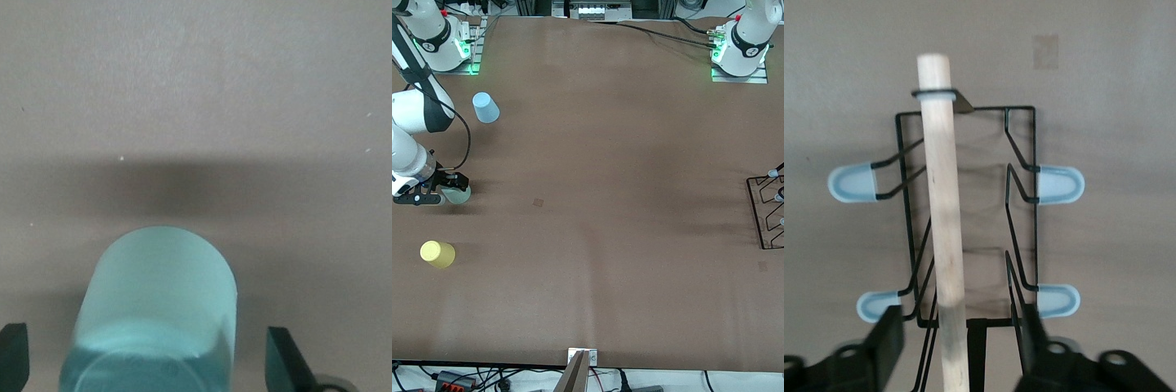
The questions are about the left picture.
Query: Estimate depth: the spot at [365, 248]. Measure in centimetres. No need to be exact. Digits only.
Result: 21
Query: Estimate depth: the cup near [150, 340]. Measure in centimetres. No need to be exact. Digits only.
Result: 12
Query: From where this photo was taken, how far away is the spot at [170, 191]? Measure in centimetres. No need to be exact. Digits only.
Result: 20
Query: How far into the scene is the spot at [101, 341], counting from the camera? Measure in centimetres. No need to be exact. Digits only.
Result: 12
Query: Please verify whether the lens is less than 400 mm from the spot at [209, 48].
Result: yes
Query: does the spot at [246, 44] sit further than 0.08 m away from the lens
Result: yes
